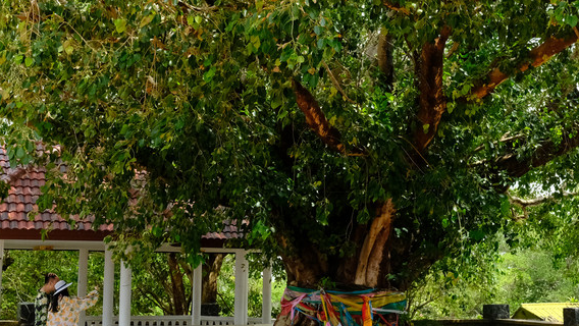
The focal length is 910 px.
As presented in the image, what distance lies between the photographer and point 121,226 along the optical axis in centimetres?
1231

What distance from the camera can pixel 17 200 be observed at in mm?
15646

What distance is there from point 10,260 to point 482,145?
51.5ft

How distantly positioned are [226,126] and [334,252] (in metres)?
3.72

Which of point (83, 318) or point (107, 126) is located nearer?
point (107, 126)

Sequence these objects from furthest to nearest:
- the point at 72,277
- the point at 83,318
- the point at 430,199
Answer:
1. the point at 72,277
2. the point at 83,318
3. the point at 430,199

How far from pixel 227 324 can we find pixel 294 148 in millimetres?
6649

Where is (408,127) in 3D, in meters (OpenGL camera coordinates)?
(1.56, 0.46, -11.89)

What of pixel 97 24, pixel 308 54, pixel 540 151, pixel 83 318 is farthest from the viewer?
pixel 83 318

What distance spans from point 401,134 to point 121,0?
4166mm

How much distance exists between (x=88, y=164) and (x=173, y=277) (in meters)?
13.6

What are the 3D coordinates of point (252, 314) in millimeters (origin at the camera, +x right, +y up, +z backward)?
(-1113, -4613, -28217)

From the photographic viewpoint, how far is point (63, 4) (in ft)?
31.6

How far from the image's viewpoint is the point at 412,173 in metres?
11.7

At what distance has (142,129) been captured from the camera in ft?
32.4

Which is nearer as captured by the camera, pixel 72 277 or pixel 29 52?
pixel 29 52

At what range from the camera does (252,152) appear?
11205mm

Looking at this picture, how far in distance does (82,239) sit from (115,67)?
6.65 m

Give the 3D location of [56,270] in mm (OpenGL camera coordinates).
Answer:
(-6317, -2917, -25598)

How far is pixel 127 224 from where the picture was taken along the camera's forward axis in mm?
12293

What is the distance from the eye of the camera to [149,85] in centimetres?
980

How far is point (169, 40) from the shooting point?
29.9 ft

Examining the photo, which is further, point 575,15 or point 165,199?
point 165,199
